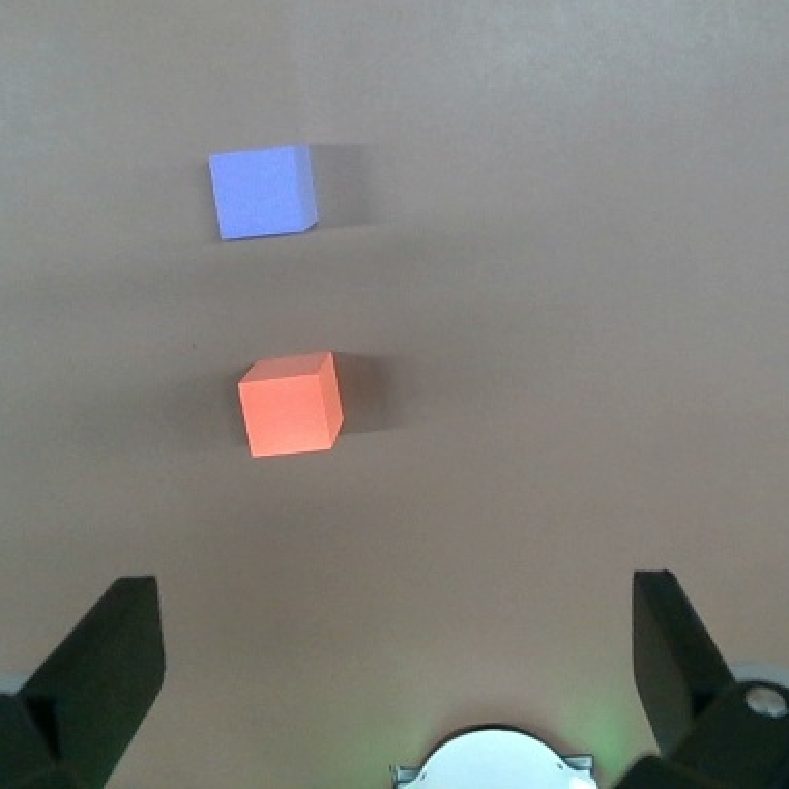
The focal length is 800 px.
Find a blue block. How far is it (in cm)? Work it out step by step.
Position in the image: (264, 187)
Endpoints: (258, 150), (269, 235)
Span in the image = √((269 - 258)² + (235 - 150)²) = 86 px
True span ≈ 5.8 cm
Distance = focal length · true span / span in the image = 800 · 5.8 / 86 = 54.0 cm
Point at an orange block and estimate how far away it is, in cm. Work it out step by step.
Position in the image: (290, 394)
Endpoints: (284, 357), (298, 451)
Span in the image = √((298 - 284)² + (451 - 357)²) = 95 px
True span ≈ 7.4 cm
Distance = focal length · true span / span in the image = 800 · 7.4 / 95 = 62.3 cm
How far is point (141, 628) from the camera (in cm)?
14.0
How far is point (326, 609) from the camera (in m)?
0.700
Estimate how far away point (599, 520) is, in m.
0.673
